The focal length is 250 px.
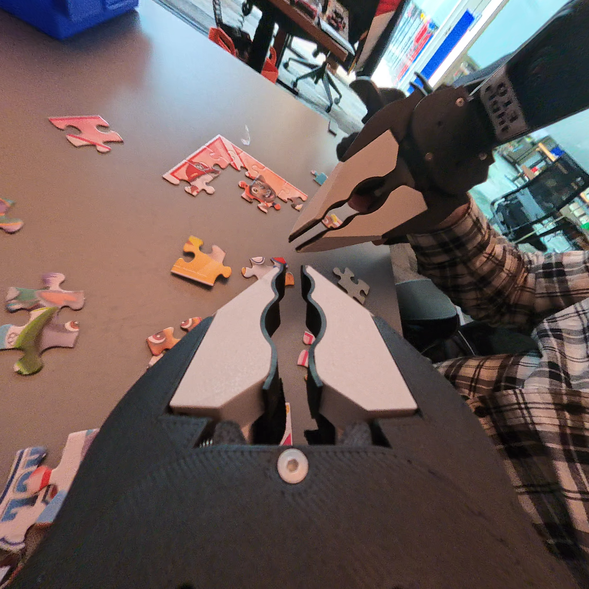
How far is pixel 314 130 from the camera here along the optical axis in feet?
1.467

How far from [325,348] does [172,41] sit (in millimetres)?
511

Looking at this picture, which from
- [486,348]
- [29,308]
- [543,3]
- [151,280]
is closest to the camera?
[29,308]

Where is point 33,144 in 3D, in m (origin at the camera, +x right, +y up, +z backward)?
(-0.202, 0.116, -0.191)

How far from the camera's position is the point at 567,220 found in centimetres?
205.0

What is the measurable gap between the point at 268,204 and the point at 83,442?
25.5 centimetres

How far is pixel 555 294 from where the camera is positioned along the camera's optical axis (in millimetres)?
323

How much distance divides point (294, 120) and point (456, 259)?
348 millimetres

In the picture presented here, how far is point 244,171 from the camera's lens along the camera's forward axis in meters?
0.299

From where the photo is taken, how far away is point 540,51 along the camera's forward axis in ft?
0.387

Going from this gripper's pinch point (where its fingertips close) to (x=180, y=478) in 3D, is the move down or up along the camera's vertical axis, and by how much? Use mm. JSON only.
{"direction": "down", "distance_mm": 51}

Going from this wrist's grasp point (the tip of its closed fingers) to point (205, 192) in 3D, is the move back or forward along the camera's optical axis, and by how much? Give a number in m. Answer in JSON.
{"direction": "forward", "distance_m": 0.101}

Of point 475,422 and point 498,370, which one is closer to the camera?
point 475,422

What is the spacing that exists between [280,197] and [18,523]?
1.030 feet

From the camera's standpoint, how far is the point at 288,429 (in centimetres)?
18.1

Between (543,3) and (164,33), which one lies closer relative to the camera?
(164,33)

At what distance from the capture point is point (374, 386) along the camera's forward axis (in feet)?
0.226

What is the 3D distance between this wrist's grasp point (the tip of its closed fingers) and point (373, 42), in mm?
2902

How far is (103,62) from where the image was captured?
270 millimetres

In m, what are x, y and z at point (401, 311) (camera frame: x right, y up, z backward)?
(0.200, -0.031, -0.464)

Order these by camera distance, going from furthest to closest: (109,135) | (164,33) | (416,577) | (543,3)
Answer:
(543,3) → (164,33) → (109,135) → (416,577)

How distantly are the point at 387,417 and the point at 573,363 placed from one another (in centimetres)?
33.7

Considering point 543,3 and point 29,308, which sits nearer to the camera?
point 29,308

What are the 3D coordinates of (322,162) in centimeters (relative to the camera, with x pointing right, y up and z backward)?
(4.5, 21.5, -40.4)

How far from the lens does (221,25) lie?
4.988 feet

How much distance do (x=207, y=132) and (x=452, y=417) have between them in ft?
1.175

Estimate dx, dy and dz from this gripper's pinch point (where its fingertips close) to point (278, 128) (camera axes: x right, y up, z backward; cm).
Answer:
(-2.5, 24.4, -23.4)
